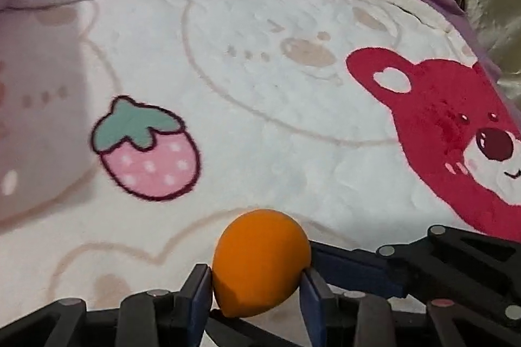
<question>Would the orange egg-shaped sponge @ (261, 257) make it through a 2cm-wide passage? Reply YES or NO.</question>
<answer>NO</answer>
